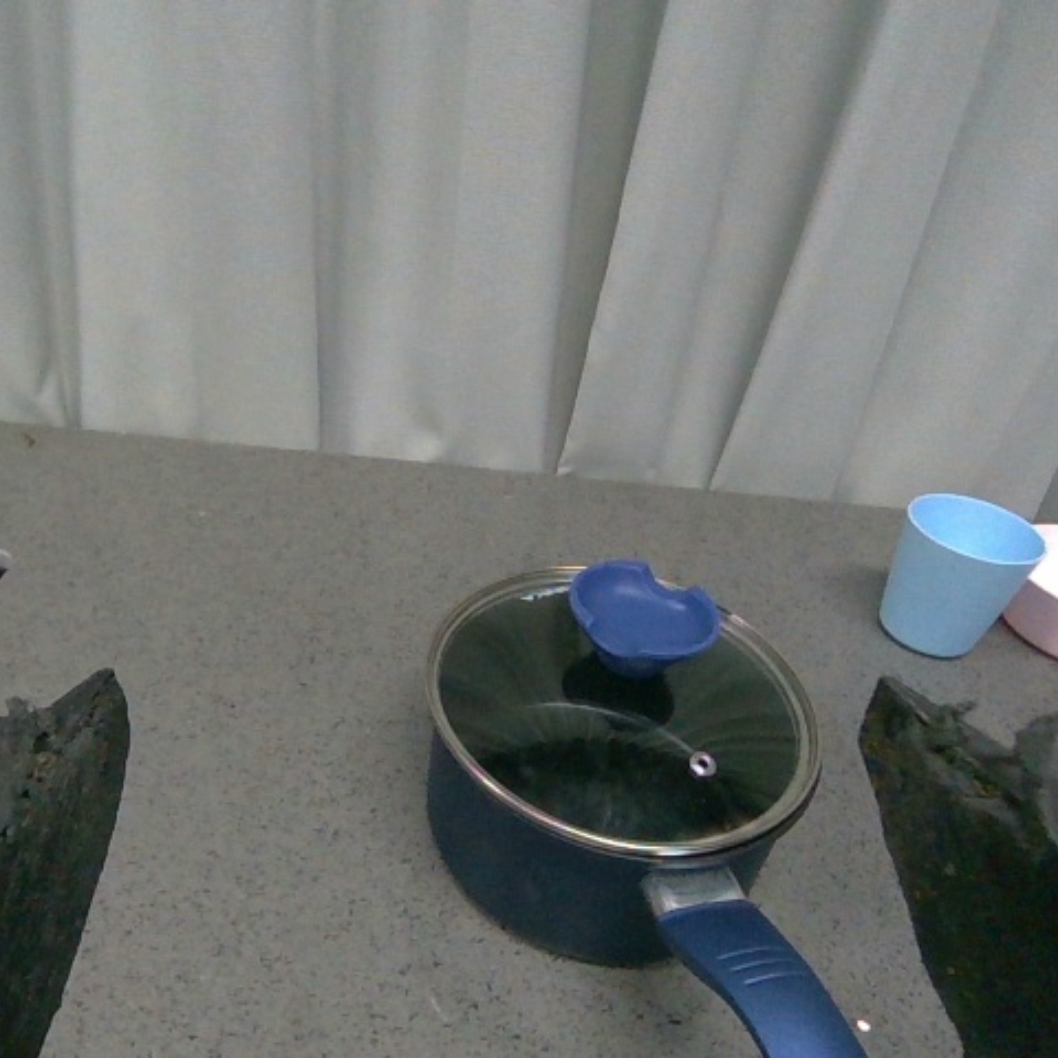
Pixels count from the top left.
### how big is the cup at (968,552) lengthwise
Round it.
10cm

